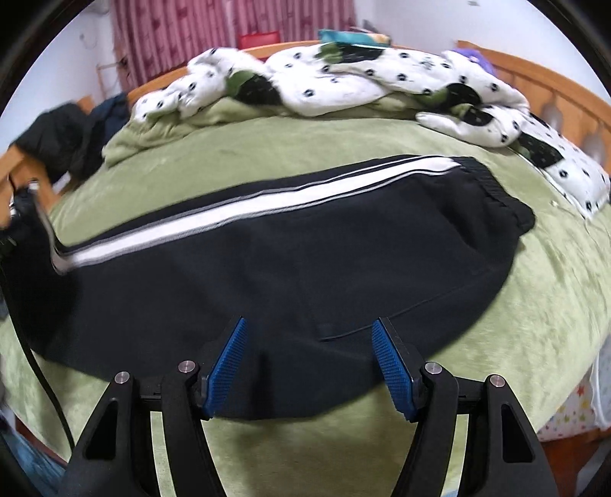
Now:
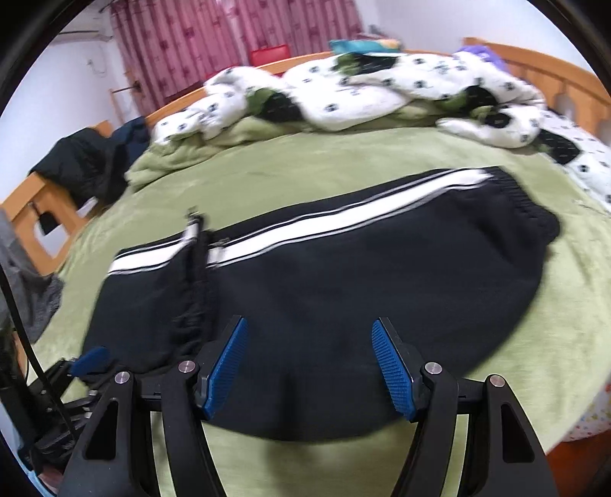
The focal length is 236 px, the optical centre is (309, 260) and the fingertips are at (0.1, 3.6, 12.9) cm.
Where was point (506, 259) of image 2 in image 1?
[473, 246]
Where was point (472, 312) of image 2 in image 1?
[433, 295]
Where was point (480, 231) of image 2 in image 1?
[446, 216]
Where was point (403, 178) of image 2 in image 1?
[370, 161]
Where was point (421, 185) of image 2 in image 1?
[387, 168]
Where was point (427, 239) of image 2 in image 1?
[388, 219]
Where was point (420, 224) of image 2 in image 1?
[383, 205]
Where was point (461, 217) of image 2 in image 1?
[426, 201]
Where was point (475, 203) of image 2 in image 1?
[442, 189]
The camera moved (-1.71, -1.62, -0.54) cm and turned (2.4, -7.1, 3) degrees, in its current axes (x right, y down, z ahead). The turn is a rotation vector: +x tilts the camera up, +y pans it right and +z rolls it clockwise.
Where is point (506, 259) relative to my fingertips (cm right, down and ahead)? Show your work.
In image 1: (473, 246)
Lens distortion: too large to triangulate
Depth by eye ≈ 18.5 cm
Right of the camera ≈ 20.9 cm
Down from the camera ≈ -0.1 cm
From the fingertips = (right, down, depth) − fingertips = (20.9, -0.1, 18.5) − (0.1, 3.6, 12.9) = (20.8, -3.7, 5.6) cm
Between the fingers? no
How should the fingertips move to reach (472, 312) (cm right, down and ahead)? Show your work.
In image 1: (433, 295)
Lens distortion: too large to triangulate
Depth by eye ≈ 17.0 cm
Right of the camera ≈ 14.5 cm
Down from the camera ≈ 4.6 cm
From the fingertips = (right, down, depth) − fingertips = (14.5, 4.6, 17.0) − (0.1, 3.6, 12.9) = (14.4, 1.0, 4.1) cm
Between the fingers? no
